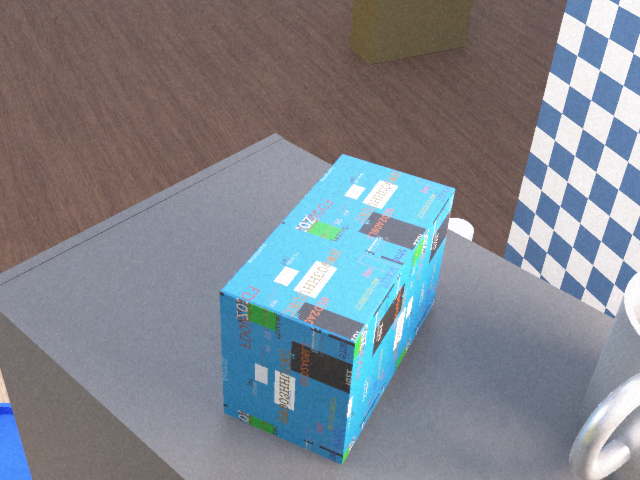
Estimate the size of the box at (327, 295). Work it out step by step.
Physical span ~ 13.8 cm
Opposite edges: (254, 425), (398, 171)
Apparent span = sqrt((398 - 254)**2 + (425 - 171)**2) = 292 px
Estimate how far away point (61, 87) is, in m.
2.556
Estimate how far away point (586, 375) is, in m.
0.406
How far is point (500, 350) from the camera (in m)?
0.417
